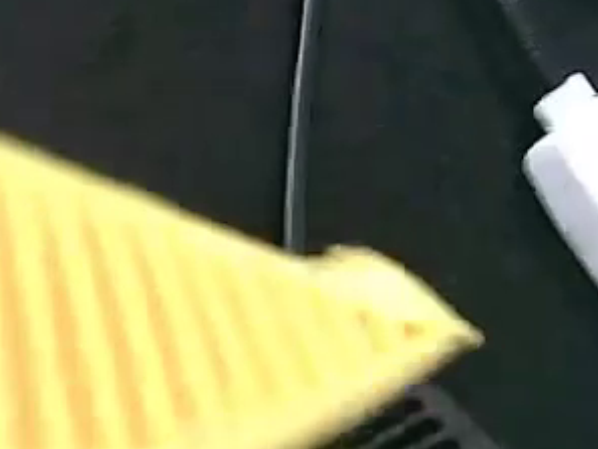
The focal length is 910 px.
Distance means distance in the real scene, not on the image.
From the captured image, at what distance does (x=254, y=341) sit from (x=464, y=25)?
0.548 ft

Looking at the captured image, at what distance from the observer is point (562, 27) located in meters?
0.223

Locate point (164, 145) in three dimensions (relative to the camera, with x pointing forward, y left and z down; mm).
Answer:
(190, 28, -16)

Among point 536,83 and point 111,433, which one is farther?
point 536,83

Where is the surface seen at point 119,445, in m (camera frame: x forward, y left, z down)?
(0.053, 0.010, 0.013)

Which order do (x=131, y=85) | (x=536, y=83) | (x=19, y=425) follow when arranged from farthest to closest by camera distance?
1. (x=536, y=83)
2. (x=131, y=85)
3. (x=19, y=425)

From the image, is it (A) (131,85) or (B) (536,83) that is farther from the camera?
(B) (536,83)

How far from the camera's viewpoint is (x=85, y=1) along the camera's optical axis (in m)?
0.190

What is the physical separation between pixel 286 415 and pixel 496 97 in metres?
0.164

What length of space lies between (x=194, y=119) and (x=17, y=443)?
0.490 ft

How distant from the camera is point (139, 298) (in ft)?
0.185

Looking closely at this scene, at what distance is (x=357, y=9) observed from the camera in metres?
0.208

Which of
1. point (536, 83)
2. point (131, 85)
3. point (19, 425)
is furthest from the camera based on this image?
point (536, 83)

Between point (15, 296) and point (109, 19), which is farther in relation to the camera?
point (109, 19)

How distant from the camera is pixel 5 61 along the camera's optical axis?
18.3 centimetres

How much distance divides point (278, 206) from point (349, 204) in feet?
0.053

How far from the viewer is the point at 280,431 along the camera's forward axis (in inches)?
2.46

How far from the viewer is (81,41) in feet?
0.617

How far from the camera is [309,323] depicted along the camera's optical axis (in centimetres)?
6.9

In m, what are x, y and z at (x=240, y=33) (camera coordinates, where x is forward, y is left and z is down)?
(0.199, 0.013, -0.042)

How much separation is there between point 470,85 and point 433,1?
0.022 meters

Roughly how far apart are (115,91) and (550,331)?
0.361 ft

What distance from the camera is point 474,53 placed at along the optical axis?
215 mm
